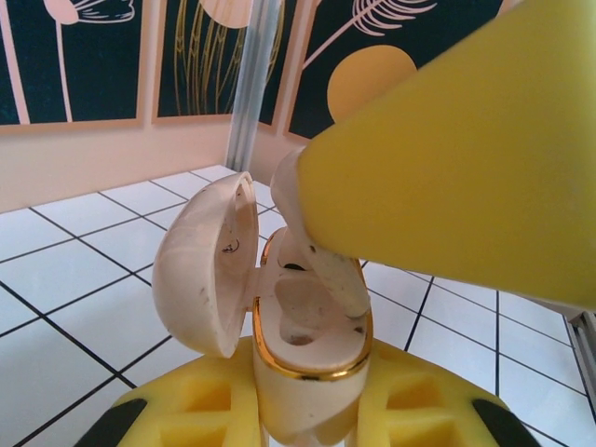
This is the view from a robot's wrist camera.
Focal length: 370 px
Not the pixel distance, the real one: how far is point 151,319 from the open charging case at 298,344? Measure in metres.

0.338

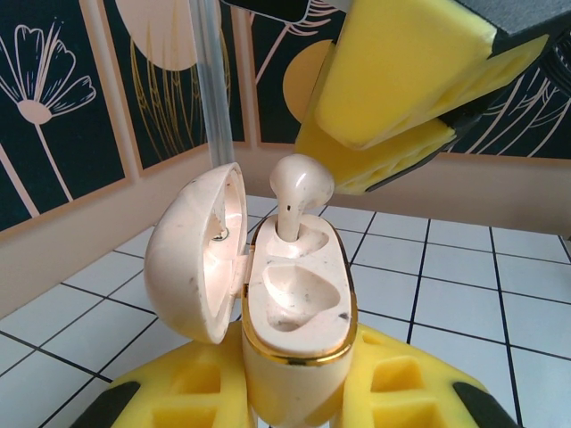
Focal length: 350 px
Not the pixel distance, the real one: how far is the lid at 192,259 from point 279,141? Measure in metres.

0.752

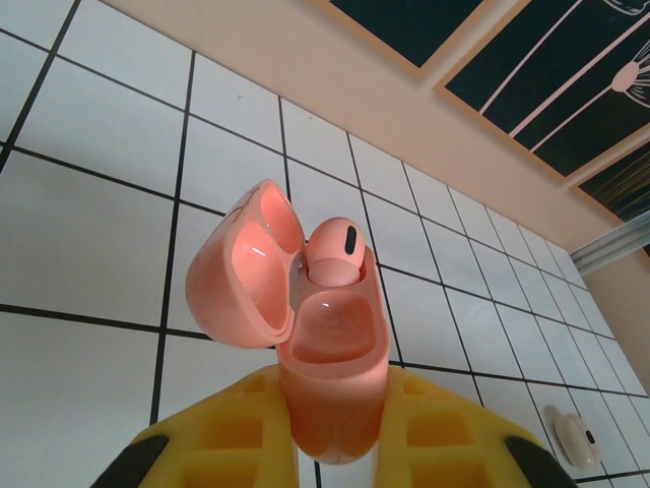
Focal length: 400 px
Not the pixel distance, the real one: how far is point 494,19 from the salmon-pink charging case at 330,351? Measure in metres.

0.461

